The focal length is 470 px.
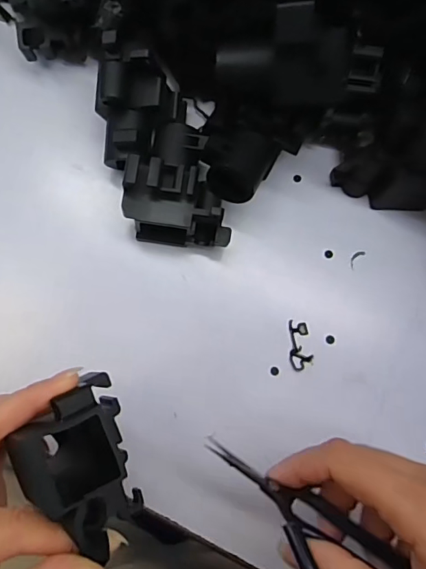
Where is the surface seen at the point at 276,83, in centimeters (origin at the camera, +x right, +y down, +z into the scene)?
(3.4, -10.8, 24.8)

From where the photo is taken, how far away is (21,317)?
293 millimetres

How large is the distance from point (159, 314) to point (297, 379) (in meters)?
0.093

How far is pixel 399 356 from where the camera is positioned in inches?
11.97

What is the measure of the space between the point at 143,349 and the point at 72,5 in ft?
0.709

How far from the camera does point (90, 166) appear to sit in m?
0.307

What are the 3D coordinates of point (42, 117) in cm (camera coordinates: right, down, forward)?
(-11.8, -11.6, 30.7)

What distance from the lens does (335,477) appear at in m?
0.209

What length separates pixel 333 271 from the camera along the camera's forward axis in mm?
309

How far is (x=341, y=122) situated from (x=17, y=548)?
290 millimetres

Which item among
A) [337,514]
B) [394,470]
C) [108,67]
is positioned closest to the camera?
[394,470]

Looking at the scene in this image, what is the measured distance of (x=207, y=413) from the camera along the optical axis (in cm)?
28.8

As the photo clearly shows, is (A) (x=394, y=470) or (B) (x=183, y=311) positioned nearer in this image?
(A) (x=394, y=470)

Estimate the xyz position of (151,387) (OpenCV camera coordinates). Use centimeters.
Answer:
(-3.8, 6.2, 29.0)

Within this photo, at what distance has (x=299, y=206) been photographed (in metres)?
0.316

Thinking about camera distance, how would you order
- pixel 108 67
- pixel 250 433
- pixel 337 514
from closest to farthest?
pixel 337 514, pixel 108 67, pixel 250 433

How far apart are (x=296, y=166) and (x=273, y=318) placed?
0.342 feet

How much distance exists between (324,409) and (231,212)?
0.133 m

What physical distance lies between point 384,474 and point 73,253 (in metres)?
0.211

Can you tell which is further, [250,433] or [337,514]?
[250,433]

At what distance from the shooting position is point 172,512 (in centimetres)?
27.8

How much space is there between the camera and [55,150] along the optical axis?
30.7 cm

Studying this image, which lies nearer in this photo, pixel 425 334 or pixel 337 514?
pixel 337 514
